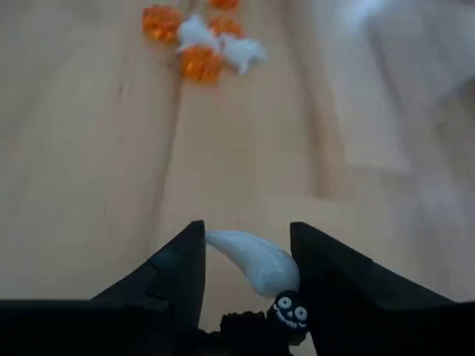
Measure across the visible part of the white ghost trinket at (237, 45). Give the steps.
True span ≈ 2.4 cm
Endpoints: (226, 33), (253, 61)
Span in the image = √((253 - 226)² + (61 - 33)²) = 39 px
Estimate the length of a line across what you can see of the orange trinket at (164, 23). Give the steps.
True span ≈ 2.3 cm
Endpoints: (142, 23), (180, 23)
Span in the image = 180 - 142 = 38 px
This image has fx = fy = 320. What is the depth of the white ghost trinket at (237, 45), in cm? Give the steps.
Distance from the camera = focal length × true span / span in the image = 320 × 2.4 / 39 = 19.7 cm
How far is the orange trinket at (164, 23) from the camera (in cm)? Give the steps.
Distance from the camera = focal length × true span / span in the image = 320 × 2.3 / 38 = 19.4 cm
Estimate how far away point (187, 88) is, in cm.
17.7
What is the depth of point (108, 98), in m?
0.16
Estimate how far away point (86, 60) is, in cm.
17.1
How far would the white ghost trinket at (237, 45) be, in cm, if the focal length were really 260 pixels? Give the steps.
Distance from the camera = focal length × true span / span in the image = 260 × 2.4 / 39 = 16.0 cm
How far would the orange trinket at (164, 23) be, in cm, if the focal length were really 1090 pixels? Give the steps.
Distance from the camera = focal length × true span / span in the image = 1090 × 2.3 / 38 = 66.0 cm
